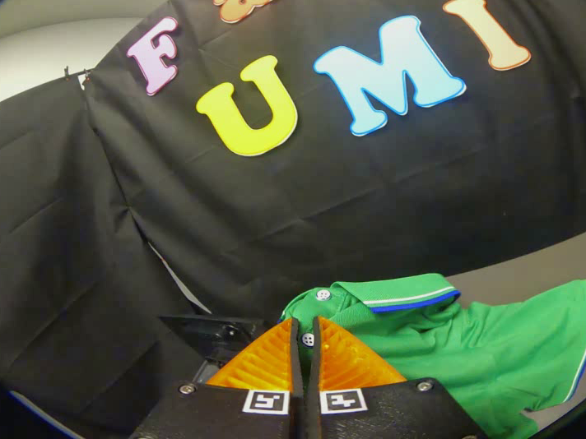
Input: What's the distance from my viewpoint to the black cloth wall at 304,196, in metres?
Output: 0.840 m or so.
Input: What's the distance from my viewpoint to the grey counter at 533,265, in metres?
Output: 0.250 m or so.
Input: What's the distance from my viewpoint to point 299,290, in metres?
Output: 0.977 m or so.
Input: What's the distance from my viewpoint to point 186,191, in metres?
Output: 0.931 m or so.
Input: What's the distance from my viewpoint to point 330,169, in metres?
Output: 0.786 m or so.
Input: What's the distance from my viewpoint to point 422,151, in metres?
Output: 0.670 m or so.
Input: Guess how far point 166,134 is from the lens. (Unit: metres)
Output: Approximately 0.865 m.
